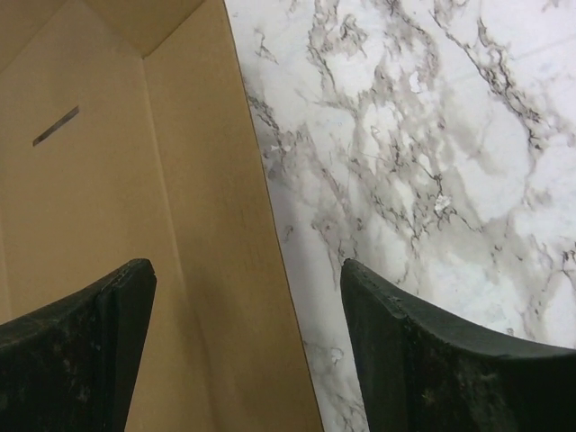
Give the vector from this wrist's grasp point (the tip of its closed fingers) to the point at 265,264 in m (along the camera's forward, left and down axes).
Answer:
(0.005, -0.007, -0.001)

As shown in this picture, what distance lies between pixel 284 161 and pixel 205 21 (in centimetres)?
12.6

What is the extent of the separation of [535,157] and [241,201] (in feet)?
0.69

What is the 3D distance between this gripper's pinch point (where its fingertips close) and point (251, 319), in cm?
2.4

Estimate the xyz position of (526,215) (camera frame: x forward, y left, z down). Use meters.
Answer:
(0.260, -0.153, 0.000)

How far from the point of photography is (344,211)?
0.882 ft

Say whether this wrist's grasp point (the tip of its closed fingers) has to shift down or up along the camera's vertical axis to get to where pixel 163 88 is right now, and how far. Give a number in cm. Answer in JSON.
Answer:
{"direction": "up", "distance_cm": 7.9}

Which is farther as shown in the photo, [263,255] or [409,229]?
[409,229]

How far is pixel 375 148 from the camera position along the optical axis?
274 mm

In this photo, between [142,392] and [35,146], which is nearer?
[142,392]

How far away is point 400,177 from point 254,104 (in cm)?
11.6

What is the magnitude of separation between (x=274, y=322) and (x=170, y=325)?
0.188ft

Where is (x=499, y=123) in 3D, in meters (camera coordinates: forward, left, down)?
(0.270, -0.141, -0.062)

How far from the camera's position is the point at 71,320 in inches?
3.29

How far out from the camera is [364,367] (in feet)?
0.38

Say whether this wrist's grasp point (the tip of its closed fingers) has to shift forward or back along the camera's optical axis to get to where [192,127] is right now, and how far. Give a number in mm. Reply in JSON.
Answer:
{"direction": "forward", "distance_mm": 22}

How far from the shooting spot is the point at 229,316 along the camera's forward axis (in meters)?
0.16

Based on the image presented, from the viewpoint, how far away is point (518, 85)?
10.76 inches

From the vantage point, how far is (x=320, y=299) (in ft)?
0.86

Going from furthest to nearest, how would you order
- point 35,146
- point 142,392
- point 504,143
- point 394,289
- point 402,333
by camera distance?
point 504,143
point 35,146
point 142,392
point 394,289
point 402,333

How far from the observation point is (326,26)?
0.29m

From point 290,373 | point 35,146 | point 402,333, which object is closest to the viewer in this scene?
point 402,333

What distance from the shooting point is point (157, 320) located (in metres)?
0.18

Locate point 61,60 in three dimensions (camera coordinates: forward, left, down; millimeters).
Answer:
(225, 137, -94)

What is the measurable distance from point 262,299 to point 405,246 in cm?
13.9

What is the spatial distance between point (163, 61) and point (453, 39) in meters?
0.21

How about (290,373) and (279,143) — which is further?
(279,143)
